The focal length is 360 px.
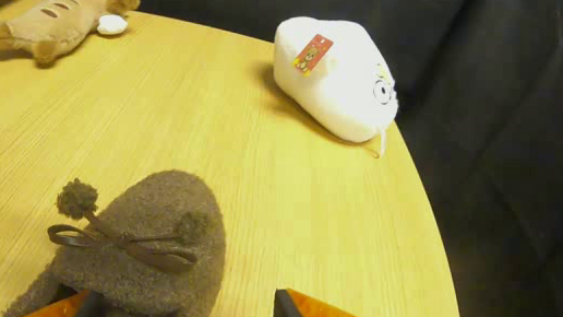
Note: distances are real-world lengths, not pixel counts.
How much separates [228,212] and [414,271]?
0.178 meters

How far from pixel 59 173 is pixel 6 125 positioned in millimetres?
100

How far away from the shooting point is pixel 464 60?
2.620ft

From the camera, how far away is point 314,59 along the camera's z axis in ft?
1.250

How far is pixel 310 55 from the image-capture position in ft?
1.248

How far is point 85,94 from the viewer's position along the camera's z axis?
346 millimetres

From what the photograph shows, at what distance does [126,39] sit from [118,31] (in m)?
0.021

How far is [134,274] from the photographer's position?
5.55 inches

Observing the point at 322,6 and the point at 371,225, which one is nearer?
the point at 371,225

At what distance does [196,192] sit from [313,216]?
13.5 centimetres

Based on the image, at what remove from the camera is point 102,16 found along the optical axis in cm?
45.9

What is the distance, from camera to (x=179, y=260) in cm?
15.5

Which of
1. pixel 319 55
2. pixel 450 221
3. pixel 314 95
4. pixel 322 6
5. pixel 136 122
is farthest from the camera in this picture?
pixel 450 221

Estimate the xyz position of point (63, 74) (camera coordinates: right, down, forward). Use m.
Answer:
(-0.258, -0.119, 0.365)

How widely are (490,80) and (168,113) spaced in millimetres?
763

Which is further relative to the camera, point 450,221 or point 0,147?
point 450,221

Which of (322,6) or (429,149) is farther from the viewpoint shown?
(429,149)

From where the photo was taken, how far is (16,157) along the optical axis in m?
0.244

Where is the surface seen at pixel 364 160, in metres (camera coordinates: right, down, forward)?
(0.098, 0.002, 0.409)

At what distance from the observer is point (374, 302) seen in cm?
25.4

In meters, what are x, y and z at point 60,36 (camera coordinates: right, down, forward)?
(-0.272, -0.182, 0.368)

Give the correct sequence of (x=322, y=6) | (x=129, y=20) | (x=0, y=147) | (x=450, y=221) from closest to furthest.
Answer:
1. (x=0, y=147)
2. (x=129, y=20)
3. (x=322, y=6)
4. (x=450, y=221)

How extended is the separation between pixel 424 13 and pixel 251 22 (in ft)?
1.410
